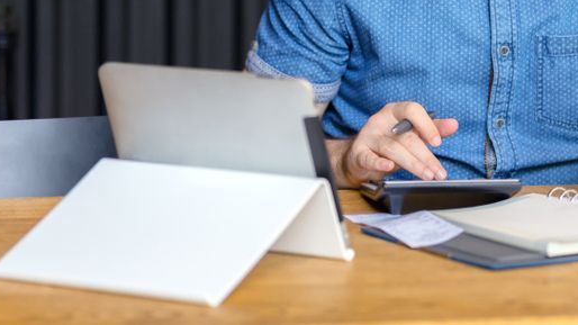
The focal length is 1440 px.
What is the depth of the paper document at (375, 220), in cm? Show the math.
Edges: (345, 218), (399, 218)
Real size ~ 5.8 cm
Size in the image = 399 - 345 = 54 px
Depth = focal length * real size / size in the image = 1440 * 5.8 / 54 = 154.7 cm
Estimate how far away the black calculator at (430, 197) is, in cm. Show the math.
Edges: (360, 193), (518, 193)
Real size ~ 17.3 cm
Size in the image = 518 - 360 = 158 px
Depth = focal length * real size / size in the image = 1440 * 17.3 / 158 = 157.7 cm
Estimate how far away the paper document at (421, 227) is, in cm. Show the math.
Edges: (376, 235), (462, 228)
Real size ~ 8.9 cm
Size in the image = sqrt((462 - 376)**2 + (235 - 228)**2) = 86 px
Depth = focal length * real size / size in the image = 1440 * 8.9 / 86 = 149.0 cm
